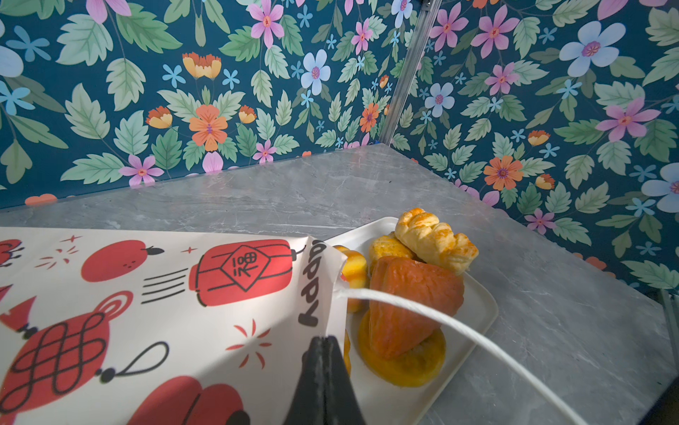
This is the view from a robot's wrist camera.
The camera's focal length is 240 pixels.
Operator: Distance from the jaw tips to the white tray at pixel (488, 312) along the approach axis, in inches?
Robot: Close to 7 in.
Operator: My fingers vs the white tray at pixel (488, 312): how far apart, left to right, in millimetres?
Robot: For the white tray at pixel (488, 312): 241 mm right.
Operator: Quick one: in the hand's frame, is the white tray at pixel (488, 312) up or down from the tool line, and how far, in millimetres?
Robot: The up/down offset of the white tray at pixel (488, 312) from the tool axis, in the gripper's frame, is 185 mm down.
